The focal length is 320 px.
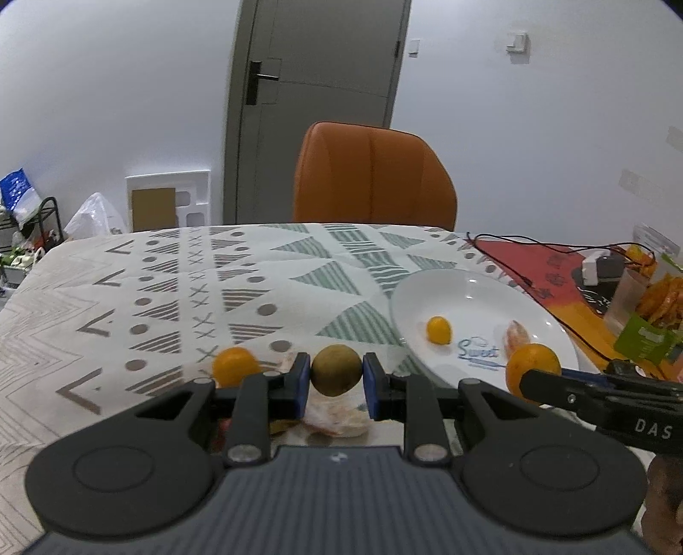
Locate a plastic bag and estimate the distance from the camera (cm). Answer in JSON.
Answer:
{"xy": [96, 218], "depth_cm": 114.9}

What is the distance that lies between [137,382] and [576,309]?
60.1cm

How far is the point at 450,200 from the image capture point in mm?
817

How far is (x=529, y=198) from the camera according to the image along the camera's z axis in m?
0.890

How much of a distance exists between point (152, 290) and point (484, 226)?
1.132m

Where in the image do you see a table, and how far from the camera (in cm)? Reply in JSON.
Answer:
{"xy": [179, 299], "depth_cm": 29.5}

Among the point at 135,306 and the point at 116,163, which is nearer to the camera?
the point at 135,306

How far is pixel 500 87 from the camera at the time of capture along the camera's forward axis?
0.892 m

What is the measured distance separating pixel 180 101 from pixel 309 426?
160.5cm

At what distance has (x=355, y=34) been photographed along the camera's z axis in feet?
4.234

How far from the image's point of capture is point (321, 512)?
4.3cm

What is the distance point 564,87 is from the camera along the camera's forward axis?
25.41 inches

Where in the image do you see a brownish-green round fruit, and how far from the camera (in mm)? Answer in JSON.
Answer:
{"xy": [336, 370], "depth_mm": 140}

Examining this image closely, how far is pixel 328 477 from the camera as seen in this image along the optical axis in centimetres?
5.2

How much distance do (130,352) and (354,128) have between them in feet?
2.430

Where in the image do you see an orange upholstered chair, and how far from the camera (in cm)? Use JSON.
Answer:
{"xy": [374, 175], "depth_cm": 79.5}

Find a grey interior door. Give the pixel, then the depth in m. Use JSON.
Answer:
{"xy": [316, 94], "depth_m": 1.429}

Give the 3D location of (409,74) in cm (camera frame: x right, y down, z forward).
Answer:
(37.9, -113.0, 139.9)

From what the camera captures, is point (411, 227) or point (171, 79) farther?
point (171, 79)

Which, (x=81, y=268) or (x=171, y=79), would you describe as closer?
(x=81, y=268)

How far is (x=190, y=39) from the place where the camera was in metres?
1.054

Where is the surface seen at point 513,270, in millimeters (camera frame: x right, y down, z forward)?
(289, -25, 468)

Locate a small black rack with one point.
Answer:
(41, 222)
